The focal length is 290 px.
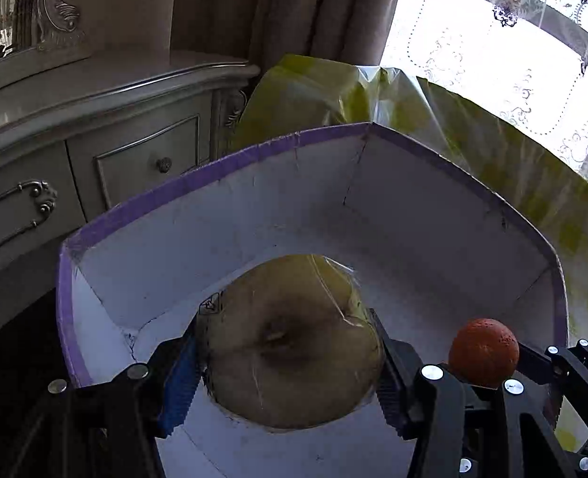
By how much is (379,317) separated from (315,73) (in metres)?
0.246

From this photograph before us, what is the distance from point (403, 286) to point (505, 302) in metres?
0.123

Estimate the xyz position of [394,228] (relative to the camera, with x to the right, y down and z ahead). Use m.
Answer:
(0.119, -0.012, 0.329)

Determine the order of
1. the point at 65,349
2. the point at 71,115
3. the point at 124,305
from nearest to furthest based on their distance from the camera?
the point at 65,349, the point at 124,305, the point at 71,115

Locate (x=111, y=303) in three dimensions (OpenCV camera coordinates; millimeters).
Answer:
(-124, 44, 166)

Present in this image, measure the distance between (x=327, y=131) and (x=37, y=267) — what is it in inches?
30.60

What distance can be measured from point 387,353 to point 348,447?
14.1 cm

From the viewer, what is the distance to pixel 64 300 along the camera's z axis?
95 mm

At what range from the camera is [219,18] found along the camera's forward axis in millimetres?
531

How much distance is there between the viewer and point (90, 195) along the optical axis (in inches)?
14.02

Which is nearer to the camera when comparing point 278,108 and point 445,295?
point 278,108

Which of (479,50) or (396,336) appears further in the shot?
(479,50)

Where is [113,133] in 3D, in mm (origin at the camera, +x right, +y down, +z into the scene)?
(-248, -147, 327)

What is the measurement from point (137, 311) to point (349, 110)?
272mm

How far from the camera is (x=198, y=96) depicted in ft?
1.448

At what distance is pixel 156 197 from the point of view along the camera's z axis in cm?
15.8

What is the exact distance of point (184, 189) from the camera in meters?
0.173

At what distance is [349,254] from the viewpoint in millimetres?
310

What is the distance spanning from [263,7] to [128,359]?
619 mm

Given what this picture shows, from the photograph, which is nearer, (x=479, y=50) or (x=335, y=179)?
(x=335, y=179)

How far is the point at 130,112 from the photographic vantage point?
12.63 inches

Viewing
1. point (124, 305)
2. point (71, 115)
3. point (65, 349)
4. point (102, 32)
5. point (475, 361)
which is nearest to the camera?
point (65, 349)

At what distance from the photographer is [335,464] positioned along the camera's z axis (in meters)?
0.160
